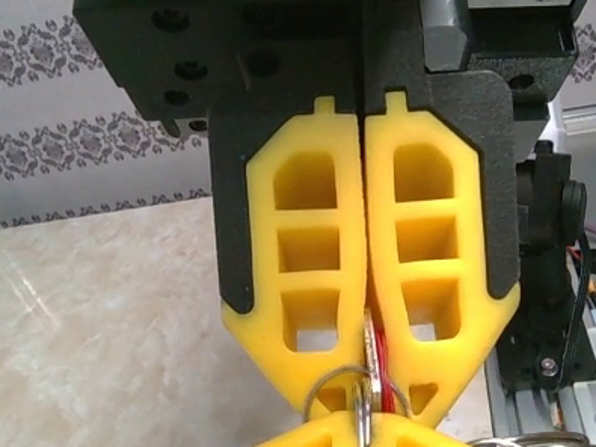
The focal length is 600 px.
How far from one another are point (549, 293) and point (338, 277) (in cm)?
39.9

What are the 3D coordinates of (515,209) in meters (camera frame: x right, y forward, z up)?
(0.038, 0.100, 0.003)

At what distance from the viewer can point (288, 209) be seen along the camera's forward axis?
0.112m

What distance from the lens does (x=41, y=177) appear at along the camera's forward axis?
91.1 cm

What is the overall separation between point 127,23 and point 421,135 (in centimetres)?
5.7

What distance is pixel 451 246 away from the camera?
0.104 m

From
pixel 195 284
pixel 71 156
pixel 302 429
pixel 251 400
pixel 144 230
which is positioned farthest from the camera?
pixel 71 156

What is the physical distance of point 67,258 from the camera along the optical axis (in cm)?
75.9

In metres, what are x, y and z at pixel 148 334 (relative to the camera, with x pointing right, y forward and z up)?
(-0.145, 0.598, -0.109)

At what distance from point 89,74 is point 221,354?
1.465ft

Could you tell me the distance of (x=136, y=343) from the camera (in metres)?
0.592

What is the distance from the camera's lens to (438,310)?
0.110 m

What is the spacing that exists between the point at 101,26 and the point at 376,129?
5.4 centimetres

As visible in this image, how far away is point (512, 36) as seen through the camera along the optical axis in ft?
0.416

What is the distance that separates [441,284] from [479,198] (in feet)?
0.054

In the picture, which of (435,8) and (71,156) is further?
(71,156)

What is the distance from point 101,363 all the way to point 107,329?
0.154ft

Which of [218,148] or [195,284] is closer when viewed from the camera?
[218,148]

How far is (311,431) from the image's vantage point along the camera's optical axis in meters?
0.084

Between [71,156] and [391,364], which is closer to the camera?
[391,364]

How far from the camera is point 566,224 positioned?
1.269 feet

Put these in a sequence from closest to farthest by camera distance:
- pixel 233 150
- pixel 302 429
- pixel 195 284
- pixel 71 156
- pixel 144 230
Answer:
pixel 302 429 → pixel 233 150 → pixel 195 284 → pixel 144 230 → pixel 71 156

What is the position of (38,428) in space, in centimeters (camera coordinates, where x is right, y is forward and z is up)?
(-22.4, 53.7, -17.8)
